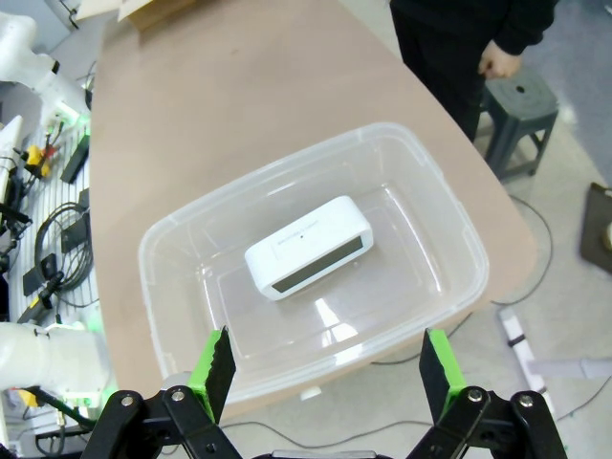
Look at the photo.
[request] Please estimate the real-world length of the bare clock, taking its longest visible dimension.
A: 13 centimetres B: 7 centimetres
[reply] A
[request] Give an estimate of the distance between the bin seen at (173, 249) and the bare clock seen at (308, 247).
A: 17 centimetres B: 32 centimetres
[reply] A
